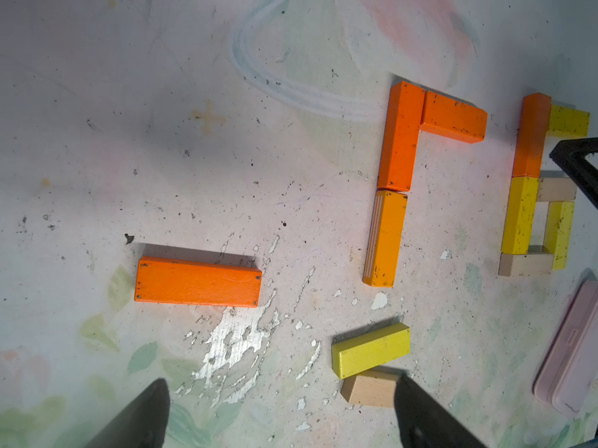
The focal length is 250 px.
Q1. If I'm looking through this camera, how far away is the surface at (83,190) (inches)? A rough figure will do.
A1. about 6 in

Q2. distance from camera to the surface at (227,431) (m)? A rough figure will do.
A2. about 0.21 m

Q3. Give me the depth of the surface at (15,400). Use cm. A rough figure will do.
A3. about 15 cm

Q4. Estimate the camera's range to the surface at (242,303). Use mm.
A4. about 194 mm

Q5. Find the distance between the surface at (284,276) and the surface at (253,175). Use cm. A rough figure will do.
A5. about 9 cm

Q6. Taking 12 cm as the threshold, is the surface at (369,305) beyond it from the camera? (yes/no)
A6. yes

